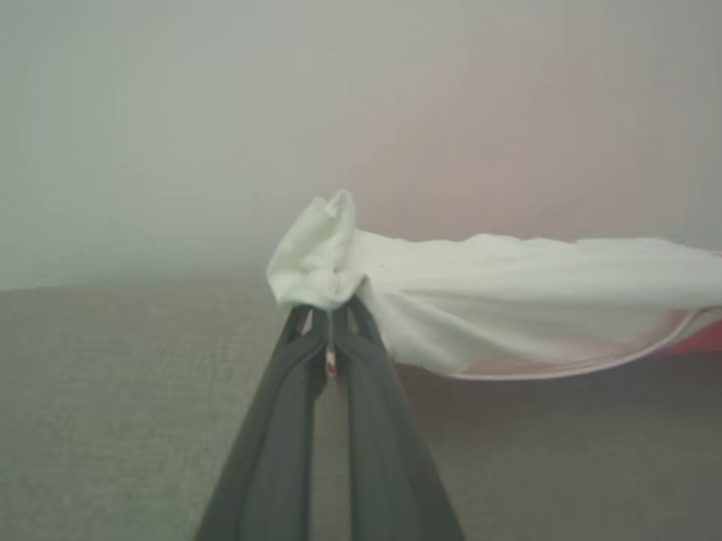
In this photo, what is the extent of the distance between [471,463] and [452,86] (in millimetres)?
314

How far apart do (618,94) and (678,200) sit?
0.499 feet

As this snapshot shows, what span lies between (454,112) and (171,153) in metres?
0.30

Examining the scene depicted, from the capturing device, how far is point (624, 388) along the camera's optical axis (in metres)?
0.26

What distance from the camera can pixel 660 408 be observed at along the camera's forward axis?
24.3 centimetres

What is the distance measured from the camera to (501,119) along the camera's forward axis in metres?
0.36

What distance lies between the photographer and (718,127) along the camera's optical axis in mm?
364

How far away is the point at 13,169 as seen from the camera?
392mm

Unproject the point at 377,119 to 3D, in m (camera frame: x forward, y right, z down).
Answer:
(0.361, 0.016, -0.150)

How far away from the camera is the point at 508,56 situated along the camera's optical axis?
331mm

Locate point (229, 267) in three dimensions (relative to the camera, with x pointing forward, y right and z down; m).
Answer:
(0.457, -0.165, -0.004)

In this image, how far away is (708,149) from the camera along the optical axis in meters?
0.38

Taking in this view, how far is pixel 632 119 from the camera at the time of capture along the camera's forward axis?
361 mm

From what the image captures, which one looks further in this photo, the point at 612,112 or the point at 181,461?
the point at 612,112

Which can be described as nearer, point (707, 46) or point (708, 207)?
point (707, 46)

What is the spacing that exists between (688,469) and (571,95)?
0.31m

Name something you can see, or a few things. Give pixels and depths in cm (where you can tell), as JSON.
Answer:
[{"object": "bunched sleeve", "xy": [506, 293]}, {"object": "pale wall", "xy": [168, 113], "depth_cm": 35.8}]

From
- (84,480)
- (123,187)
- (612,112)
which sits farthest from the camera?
(123,187)
